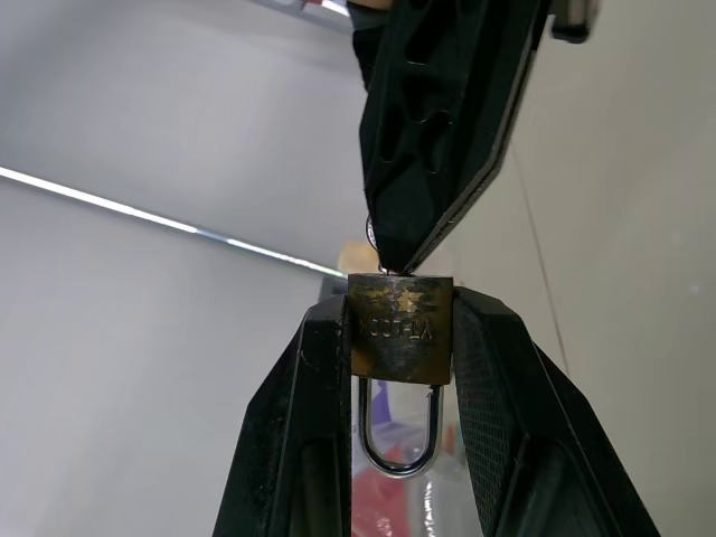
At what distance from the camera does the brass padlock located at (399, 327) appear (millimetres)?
Looks like 98 millimetres.
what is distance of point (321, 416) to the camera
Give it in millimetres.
62 millimetres.
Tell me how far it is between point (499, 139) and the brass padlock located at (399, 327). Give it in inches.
Somewhere around 1.7 inches.
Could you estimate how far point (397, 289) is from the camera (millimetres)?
96 millimetres.
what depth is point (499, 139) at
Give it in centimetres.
Looks like 8.3 centimetres.
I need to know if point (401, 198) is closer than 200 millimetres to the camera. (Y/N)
Y
